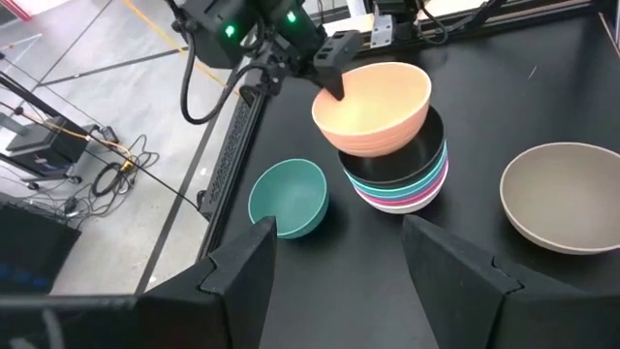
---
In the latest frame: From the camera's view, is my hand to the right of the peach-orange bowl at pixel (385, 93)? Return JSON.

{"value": false}

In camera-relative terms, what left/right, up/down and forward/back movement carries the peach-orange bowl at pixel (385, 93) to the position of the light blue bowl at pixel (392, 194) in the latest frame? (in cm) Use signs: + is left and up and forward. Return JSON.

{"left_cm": -0.7, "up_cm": -13.7, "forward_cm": -0.6}

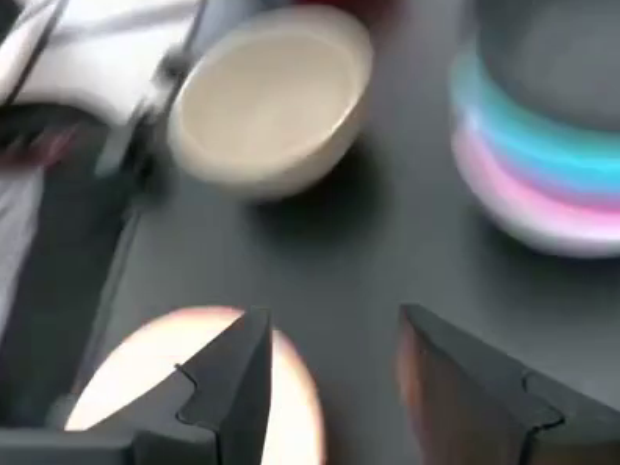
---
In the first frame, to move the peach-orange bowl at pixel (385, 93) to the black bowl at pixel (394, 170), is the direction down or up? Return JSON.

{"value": "down"}

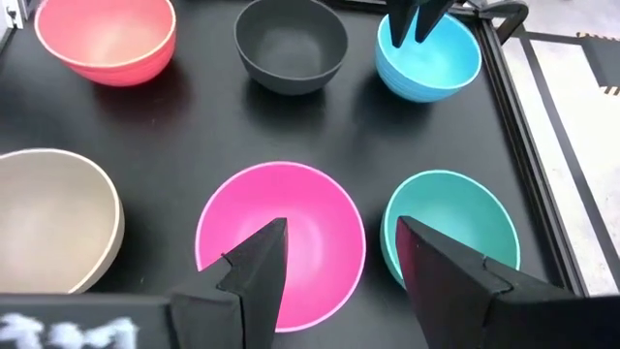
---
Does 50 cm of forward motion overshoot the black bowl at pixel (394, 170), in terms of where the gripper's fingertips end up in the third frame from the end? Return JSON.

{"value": true}

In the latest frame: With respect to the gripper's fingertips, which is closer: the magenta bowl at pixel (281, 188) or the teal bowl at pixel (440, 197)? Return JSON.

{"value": "magenta bowl"}

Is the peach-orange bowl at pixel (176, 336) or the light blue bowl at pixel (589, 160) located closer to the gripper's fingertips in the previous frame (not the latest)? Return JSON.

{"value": "light blue bowl"}

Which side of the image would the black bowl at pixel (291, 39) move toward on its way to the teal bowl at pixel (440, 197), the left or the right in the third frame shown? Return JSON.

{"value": "right"}

